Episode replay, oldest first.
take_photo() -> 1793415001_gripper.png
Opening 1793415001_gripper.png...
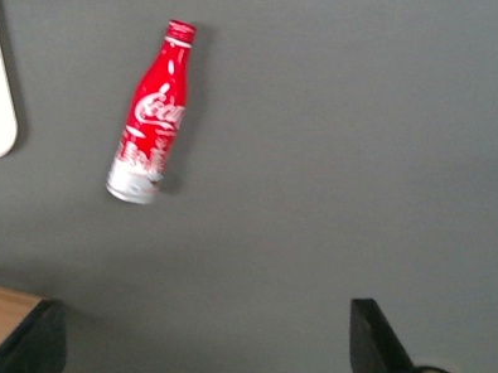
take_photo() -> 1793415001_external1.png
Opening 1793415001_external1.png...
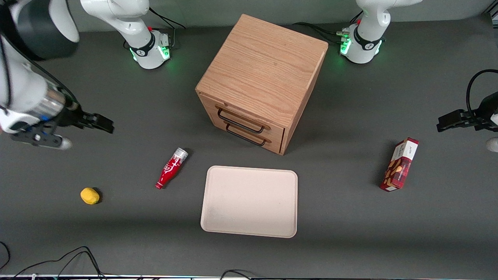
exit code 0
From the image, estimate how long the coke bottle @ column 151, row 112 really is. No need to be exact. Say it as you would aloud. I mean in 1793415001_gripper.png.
one hundred ninety millimetres
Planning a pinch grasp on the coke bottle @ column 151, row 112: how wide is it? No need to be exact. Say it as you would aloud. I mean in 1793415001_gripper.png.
fifty-one millimetres
